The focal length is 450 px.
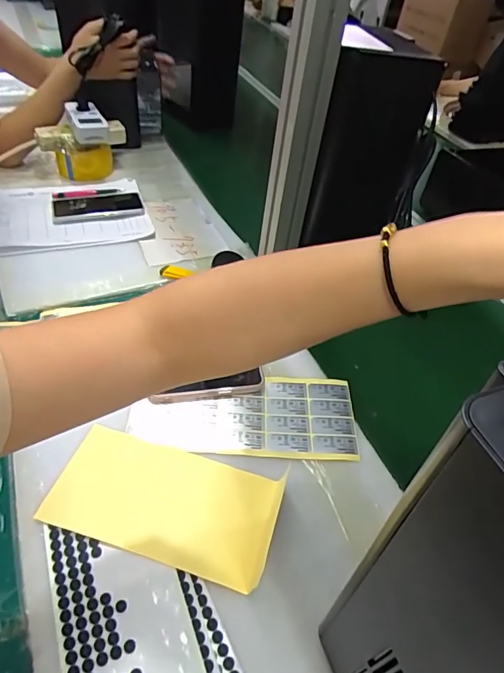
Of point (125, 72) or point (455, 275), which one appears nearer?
point (455, 275)

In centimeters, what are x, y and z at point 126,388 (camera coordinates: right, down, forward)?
(-8.2, 3.4, 29.7)

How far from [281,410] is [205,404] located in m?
0.096

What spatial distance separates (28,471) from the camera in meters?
0.491

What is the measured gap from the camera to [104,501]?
0.473 m

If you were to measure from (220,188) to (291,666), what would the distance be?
3.826 feet

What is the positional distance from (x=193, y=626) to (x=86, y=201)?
751 mm

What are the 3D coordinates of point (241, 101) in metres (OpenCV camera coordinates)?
(-0.034, -0.744, 1.438)

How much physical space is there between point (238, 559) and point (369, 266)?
0.335 metres

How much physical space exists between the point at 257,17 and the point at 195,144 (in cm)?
165.0

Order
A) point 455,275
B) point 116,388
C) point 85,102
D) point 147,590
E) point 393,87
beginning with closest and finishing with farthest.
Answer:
point 455,275 → point 116,388 → point 147,590 → point 393,87 → point 85,102

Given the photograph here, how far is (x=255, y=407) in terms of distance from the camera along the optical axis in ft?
1.901

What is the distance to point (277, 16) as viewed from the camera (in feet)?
7.507

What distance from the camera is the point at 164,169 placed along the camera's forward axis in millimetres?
1033

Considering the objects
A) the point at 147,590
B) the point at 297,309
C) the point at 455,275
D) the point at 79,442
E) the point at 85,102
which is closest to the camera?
the point at 455,275

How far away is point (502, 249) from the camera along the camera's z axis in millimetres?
202

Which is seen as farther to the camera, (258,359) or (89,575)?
(89,575)

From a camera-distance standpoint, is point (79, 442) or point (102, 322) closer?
point (102, 322)

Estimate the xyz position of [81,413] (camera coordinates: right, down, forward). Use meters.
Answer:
(-0.110, 0.050, 0.293)

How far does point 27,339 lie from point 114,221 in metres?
0.621

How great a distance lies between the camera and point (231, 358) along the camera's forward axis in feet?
0.973

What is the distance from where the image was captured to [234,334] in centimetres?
28.5

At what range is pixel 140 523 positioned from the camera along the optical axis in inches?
18.10
